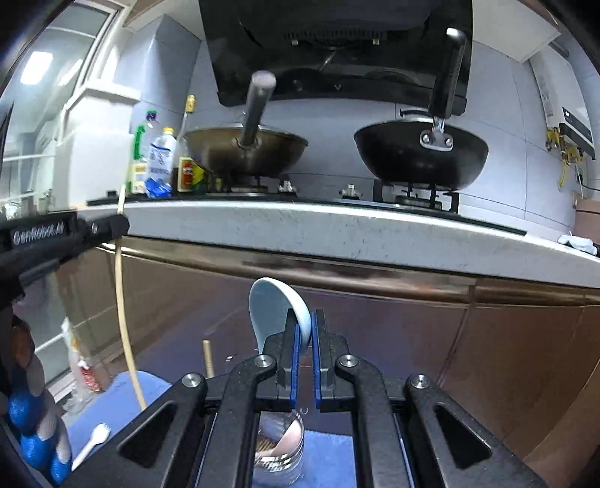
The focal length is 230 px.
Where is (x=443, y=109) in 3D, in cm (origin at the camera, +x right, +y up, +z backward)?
(20.6, 21.9, -24.7)

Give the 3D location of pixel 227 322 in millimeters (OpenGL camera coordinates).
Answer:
(-99, -84, -274)

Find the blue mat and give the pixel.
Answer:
[124, 394]

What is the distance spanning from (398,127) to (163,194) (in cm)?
60.9

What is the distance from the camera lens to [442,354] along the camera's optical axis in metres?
0.226

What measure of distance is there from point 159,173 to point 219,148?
0.784 feet

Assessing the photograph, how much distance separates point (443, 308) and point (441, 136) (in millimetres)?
279

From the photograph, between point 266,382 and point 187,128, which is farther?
point 187,128

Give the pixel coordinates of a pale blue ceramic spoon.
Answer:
(274, 312)

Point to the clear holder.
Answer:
(279, 447)

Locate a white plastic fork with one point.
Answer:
[94,443]

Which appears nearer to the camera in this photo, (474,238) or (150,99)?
(474,238)

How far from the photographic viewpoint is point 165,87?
0.619 metres

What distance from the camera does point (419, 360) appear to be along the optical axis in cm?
23.4

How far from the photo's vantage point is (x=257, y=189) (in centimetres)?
54.6

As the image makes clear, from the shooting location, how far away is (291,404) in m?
0.065

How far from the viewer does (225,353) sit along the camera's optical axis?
11.41 inches

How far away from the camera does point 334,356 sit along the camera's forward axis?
0.285 feet

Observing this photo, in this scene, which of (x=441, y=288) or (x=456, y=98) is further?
(x=456, y=98)

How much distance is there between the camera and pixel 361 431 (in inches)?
1.94

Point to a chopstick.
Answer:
[208, 359]

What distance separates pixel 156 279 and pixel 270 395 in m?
0.302
